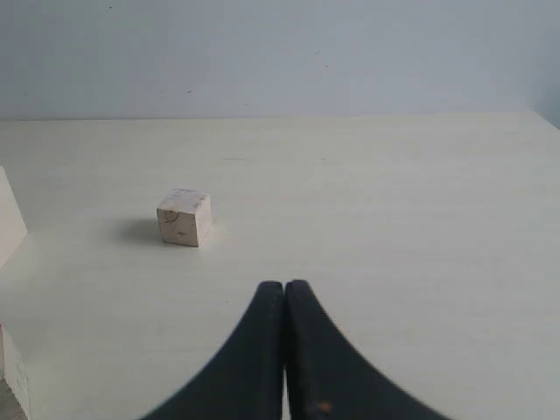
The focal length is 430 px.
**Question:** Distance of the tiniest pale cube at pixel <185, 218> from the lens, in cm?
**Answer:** Estimated at 40.0 cm.

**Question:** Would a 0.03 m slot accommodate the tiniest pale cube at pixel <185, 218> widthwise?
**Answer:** no

